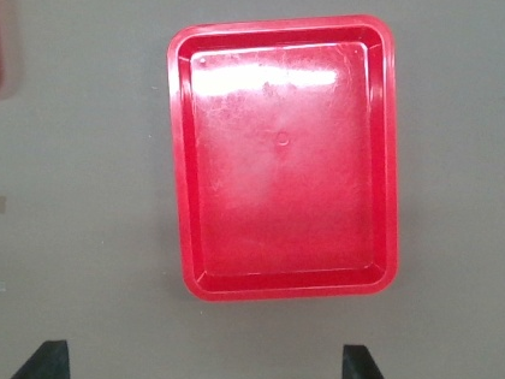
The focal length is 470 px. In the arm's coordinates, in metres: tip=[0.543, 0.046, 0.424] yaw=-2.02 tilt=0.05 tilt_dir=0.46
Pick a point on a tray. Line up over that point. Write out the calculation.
Tray: pixel (284, 104)
Going straight down, the gripper lands at: (241, 202)
Error right in the image ≈ 0.054 m
Error up in the image ≈ 0.121 m
Image right, in the arm's axes = (cos(yaw), sin(yaw)) = (cos(-2.02), sin(-2.02)) = (-0.434, -0.901)
Image up, in the arm's axes = (-sin(yaw), cos(yaw)) = (0.901, -0.434)
Move = error right × image right + error up × image up = 0.054 × (-0.434, -0.901) + 0.121 × (0.901, -0.434) = (0.086, -0.101) m
Goal = tip + move = (0.543, 0.046) + (0.086, -0.101) = (0.629, -0.055) m
Distance to move = √(0.086² + (-0.101)²) = 0.133 m
Already lined up (within 0.02 m)? 0.133 ≥ 0.02, so no
